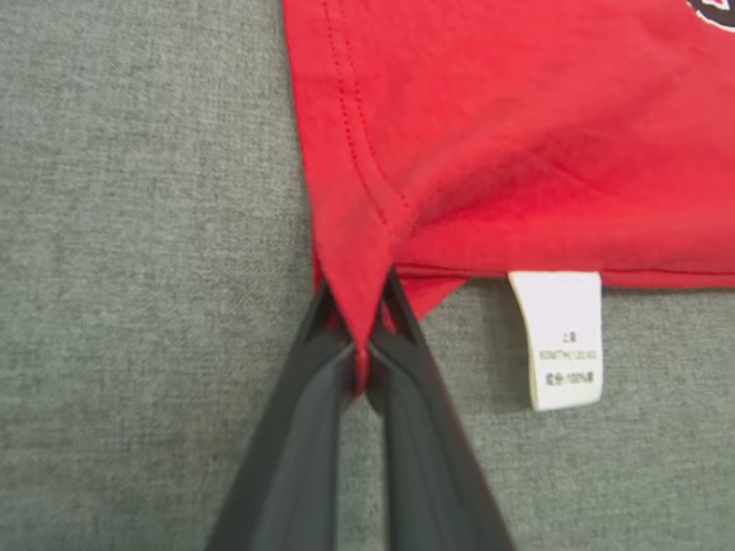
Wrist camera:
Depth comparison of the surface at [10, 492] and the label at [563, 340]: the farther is the label at [563, 340].
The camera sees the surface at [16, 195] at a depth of 8.3 cm.
